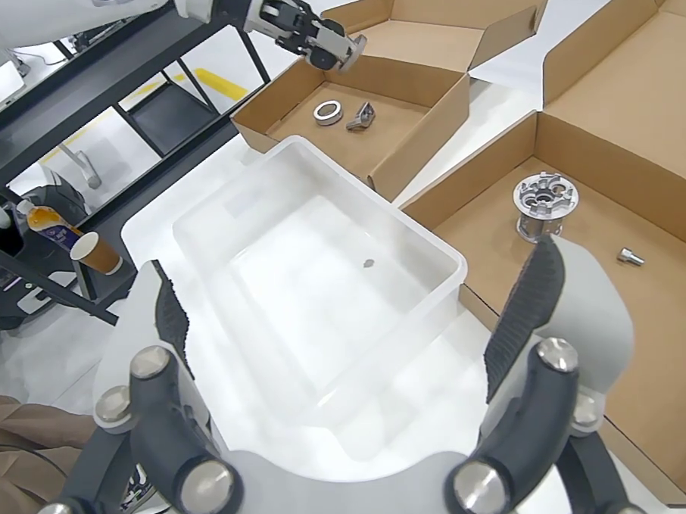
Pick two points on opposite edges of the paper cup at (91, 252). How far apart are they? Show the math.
Physical size ≈ 11.3 cm
Endpoints: (78, 240), (113, 273)
Size in the image = √((113 − 78)² + (273 − 240)²) = 48 px
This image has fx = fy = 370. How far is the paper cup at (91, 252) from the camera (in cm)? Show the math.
Depth = focal length × physical size / size in the image = 370 × 11.3 / 48 = 87.1 cm
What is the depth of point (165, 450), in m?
0.062
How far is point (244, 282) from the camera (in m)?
0.468
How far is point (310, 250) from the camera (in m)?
0.468
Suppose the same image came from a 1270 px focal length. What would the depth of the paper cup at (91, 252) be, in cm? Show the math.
Depth = focal length × physical size / size in the image = 1270 × 11.3 / 48 = 299.0 cm
